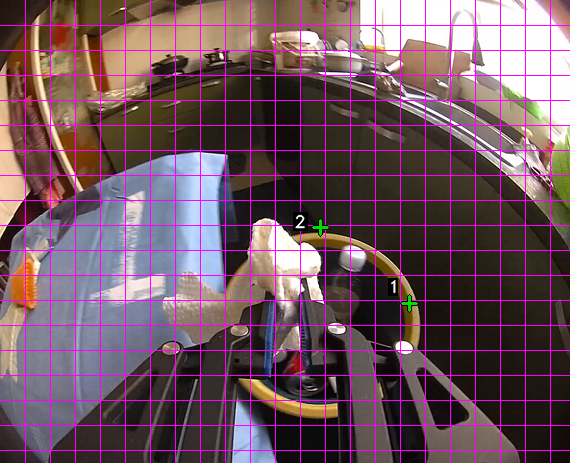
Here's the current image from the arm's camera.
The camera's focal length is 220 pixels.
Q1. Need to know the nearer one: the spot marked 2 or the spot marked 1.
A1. the spot marked 1

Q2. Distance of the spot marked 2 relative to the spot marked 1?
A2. 88.6 centimetres

